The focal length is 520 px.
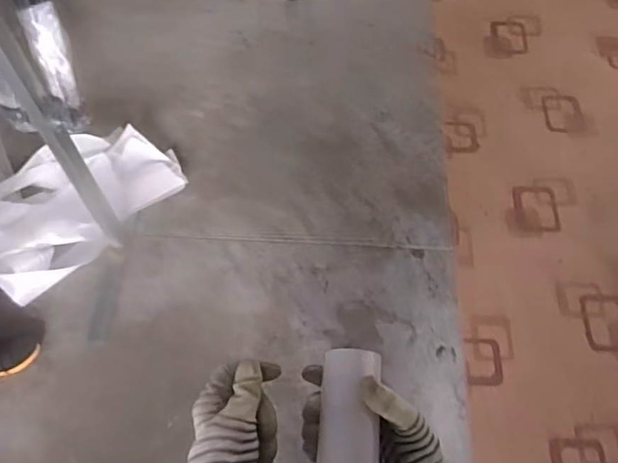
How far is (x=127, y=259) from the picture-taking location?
1.635 meters

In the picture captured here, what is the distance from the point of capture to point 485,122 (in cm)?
191.3

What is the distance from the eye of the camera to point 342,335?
150.1cm

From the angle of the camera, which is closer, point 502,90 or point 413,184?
point 413,184

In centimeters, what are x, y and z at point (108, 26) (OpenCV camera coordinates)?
(-75.2, -77.1, 201.1)

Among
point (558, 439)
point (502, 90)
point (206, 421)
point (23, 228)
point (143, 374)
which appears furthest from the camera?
point (502, 90)

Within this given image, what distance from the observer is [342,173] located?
177.8 centimetres

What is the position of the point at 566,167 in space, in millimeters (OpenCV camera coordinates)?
(892, -223, 1782)

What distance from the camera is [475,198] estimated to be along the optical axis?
1.737 metres

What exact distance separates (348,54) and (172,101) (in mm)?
741

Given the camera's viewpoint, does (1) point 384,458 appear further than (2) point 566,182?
No

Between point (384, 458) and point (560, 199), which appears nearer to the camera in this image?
point (384, 458)

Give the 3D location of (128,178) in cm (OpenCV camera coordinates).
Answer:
(-59.0, -17.4, 174.1)

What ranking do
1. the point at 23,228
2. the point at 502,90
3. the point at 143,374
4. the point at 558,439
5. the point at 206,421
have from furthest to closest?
the point at 502,90
the point at 23,228
the point at 143,374
the point at 558,439
the point at 206,421

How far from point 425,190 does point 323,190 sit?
0.341 meters

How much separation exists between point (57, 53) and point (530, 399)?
1406 mm

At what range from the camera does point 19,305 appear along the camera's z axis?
5.057 feet

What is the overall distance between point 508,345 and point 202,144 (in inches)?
47.66

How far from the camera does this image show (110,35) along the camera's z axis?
1.988m

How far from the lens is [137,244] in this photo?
5.440 feet

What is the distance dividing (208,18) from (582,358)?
183.2cm

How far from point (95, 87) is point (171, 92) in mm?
259

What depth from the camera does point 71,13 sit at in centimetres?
201.1
